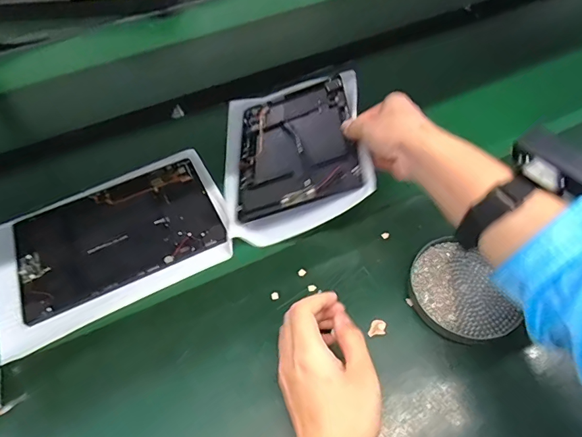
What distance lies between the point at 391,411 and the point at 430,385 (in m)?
0.046

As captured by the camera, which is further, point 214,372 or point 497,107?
point 497,107

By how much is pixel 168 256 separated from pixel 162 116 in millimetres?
355

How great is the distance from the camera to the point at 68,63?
2.879 feet

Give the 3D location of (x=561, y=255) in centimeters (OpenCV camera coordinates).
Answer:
(19.1, 2.6, 29.5)

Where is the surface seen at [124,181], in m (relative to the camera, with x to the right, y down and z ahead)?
(-0.230, -0.050, 0.575)

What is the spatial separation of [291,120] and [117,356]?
36.6 cm

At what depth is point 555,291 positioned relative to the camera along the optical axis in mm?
305

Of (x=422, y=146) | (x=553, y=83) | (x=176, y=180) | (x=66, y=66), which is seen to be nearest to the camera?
(x=422, y=146)

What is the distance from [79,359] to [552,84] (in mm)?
819

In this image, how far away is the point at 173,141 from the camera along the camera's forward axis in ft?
2.521

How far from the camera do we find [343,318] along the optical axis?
378 mm

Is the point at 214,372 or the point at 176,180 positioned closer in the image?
the point at 214,372

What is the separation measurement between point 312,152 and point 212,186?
14.1 centimetres

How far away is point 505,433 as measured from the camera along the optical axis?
1.235ft

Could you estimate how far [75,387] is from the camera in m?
0.392

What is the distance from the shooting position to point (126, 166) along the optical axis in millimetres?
765

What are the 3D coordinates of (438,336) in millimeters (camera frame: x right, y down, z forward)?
(149, 119, 422)

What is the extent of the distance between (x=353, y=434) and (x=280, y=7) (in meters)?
2.016

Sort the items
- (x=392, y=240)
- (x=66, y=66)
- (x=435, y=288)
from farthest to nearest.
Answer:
(x=66, y=66)
(x=392, y=240)
(x=435, y=288)

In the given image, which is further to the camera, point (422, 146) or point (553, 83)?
point (553, 83)

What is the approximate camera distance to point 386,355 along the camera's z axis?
1.364 ft

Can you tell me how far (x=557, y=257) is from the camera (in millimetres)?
296
